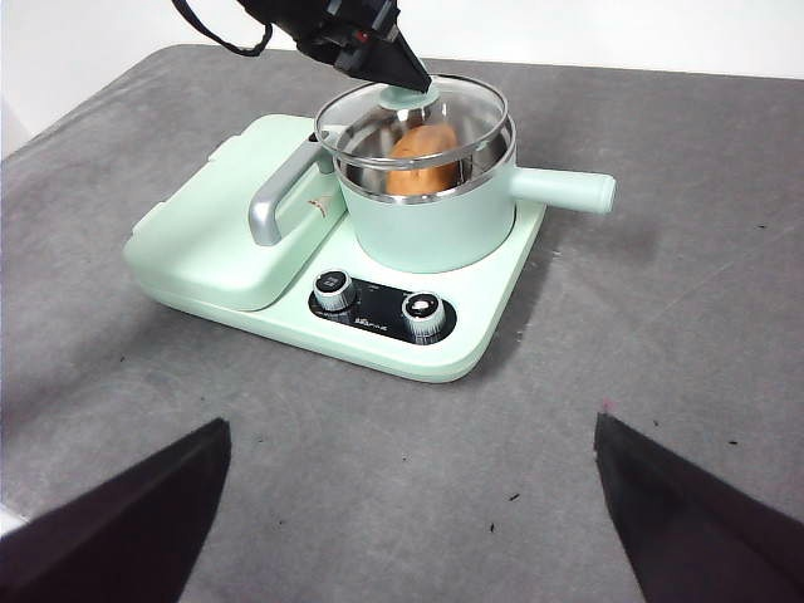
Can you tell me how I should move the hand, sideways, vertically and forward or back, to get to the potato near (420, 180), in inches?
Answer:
Right: 0.2 in / up: 0.0 in / forward: 13.0 in.
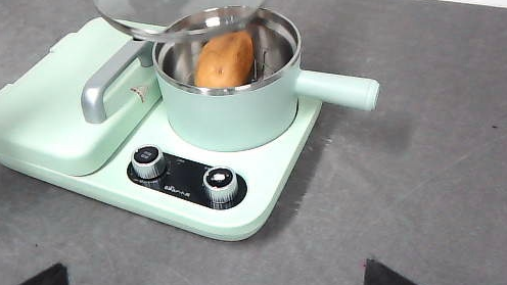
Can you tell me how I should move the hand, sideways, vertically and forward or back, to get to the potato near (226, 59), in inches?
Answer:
Right: 0.4 in / up: 0.2 in / forward: 14.8 in.
